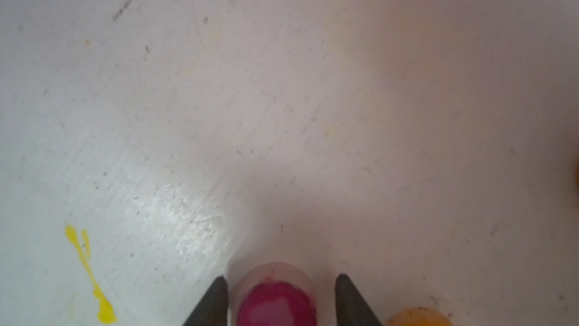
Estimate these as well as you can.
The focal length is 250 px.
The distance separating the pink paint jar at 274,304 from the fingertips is 1.2 centimeters.
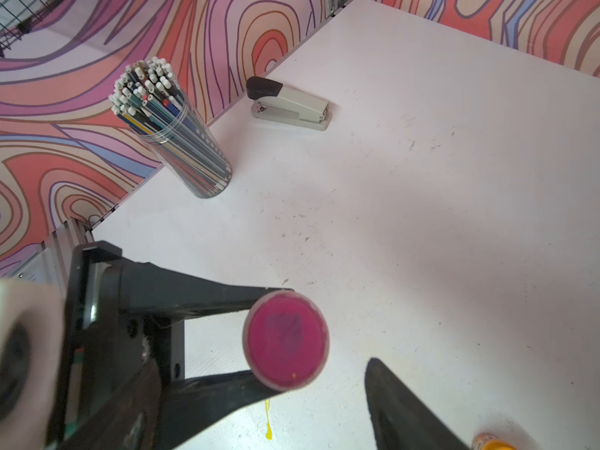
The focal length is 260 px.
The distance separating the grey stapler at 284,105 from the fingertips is 41.3 centimeters.
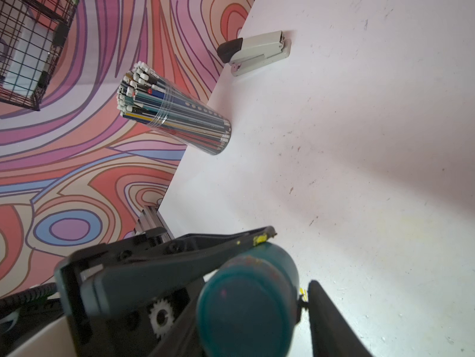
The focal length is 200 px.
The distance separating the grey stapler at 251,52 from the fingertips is 40.6 centimeters.
